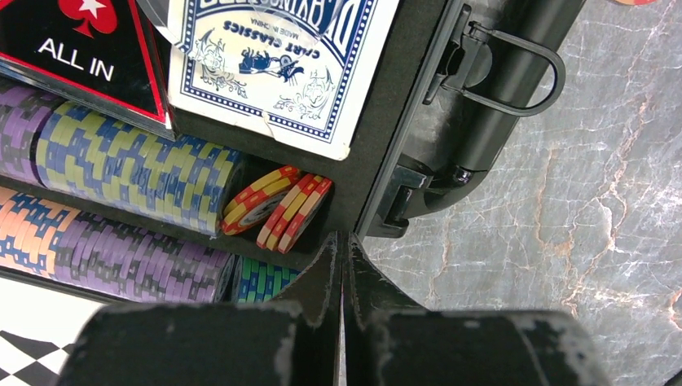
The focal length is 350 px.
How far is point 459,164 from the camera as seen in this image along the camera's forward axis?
0.17 meters

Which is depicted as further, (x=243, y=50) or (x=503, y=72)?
(x=503, y=72)

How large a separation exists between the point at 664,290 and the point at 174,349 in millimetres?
294

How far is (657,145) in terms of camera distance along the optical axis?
177 mm

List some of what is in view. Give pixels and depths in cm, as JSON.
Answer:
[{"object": "card deck", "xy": [275, 63], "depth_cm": 11.2}]

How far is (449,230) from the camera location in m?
0.21

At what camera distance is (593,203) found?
0.20m

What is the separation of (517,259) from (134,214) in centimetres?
21.1

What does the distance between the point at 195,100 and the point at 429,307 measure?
0.641ft

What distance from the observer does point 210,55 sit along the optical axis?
4.42 inches

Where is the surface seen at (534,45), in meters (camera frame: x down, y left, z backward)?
(-0.058, -0.075, -0.135)

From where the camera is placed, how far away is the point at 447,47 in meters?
0.12

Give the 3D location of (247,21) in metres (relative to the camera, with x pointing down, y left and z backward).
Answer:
(-0.052, 0.028, -0.107)

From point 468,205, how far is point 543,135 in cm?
5.3

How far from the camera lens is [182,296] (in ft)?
0.51

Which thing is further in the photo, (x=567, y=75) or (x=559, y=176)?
(x=559, y=176)

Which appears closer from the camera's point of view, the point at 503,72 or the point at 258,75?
the point at 258,75

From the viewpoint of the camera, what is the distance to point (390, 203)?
0.15 meters
